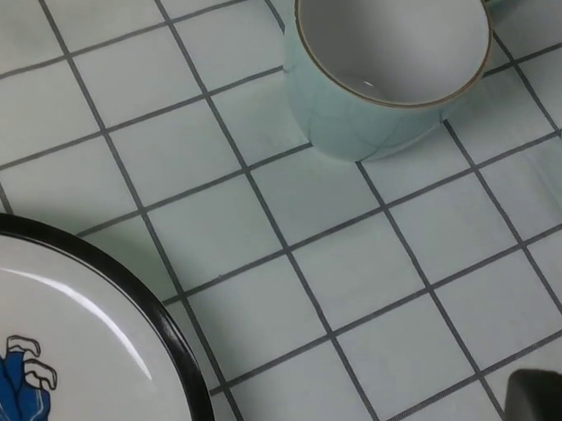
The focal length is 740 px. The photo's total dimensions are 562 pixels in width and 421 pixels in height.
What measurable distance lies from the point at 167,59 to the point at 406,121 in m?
0.12

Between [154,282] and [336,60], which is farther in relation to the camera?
[336,60]

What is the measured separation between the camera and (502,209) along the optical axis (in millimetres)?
331

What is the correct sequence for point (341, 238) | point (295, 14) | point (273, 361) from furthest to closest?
point (341, 238), point (273, 361), point (295, 14)

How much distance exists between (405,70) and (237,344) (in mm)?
137

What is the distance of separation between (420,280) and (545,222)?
0.07 m

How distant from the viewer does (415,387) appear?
295 millimetres

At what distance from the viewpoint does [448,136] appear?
0.34 metres

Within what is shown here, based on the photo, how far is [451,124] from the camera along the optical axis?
0.34 metres

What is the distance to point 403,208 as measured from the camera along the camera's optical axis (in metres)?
0.32

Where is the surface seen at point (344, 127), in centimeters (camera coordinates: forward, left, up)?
(28.1, -2.4, 3.1)

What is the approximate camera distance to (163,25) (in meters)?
0.34

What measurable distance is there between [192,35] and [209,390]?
0.522 ft

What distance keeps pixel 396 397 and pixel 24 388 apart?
141 mm

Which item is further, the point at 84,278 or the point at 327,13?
the point at 327,13

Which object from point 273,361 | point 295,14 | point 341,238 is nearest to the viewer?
point 295,14

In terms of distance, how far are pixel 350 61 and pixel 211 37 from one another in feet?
0.21

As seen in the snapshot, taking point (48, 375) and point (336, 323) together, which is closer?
point (48, 375)

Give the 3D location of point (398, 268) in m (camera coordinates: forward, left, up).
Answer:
(0.313, -0.050, -0.025)

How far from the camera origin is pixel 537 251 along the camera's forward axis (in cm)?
32.6

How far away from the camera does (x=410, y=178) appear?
33.0cm

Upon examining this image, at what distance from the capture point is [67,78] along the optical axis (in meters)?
0.32

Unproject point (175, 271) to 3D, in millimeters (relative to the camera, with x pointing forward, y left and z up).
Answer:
(297, 42, -25)
